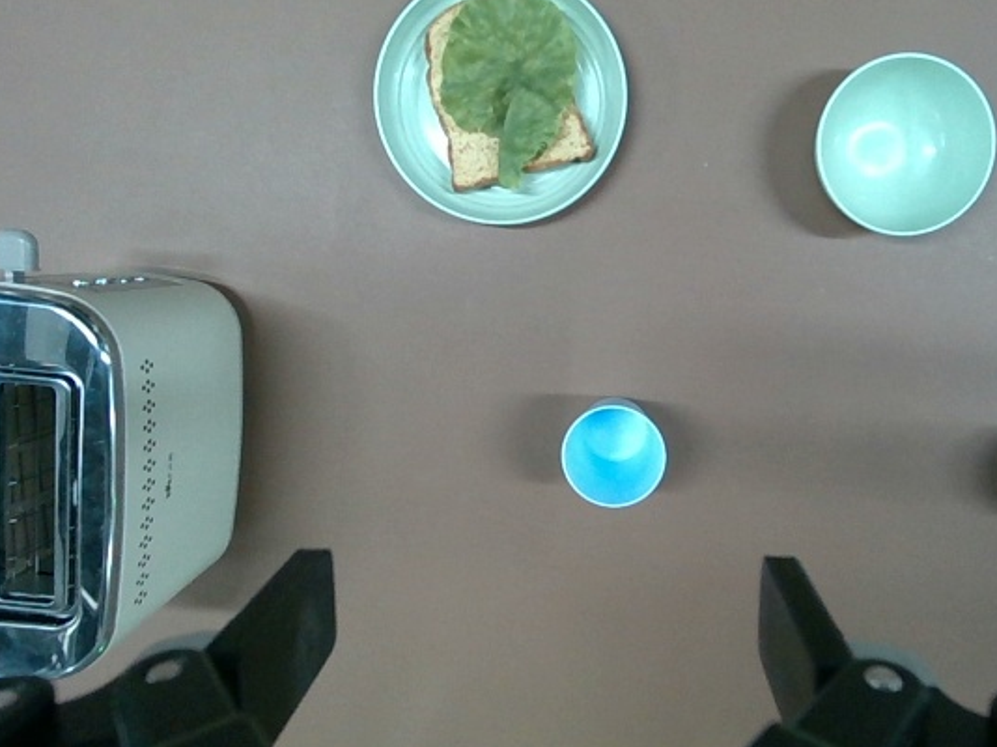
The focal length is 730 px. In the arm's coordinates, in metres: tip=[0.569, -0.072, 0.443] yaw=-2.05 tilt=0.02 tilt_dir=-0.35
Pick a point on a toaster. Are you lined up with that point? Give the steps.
Toaster: pixel (116, 368)
Where the gripper would land: (584, 361)
Error right in the image ≈ -0.284 m
Error up in the image ≈ 0.022 m
Image right, in the arm's axes = (cos(yaw), sin(yaw)) = (cos(-2.05), sin(-2.05)) = (-0.461, -0.887)
Image up, in the arm's axes = (-sin(yaw), cos(yaw)) = (0.887, -0.461)
Move = error right × image right + error up × image up = -0.284 × (-0.461, -0.887) + 0.022 × (0.887, -0.461) = (0.150, 0.242) m
Target = tip + move = (0.569, -0.072) + (0.150, 0.242) = (0.719, 0.170) m
Length of the move = √(0.150² + 0.242²) = 0.285 m
Lined up (within 0.02 m)? 0.285 ≥ 0.02, so no
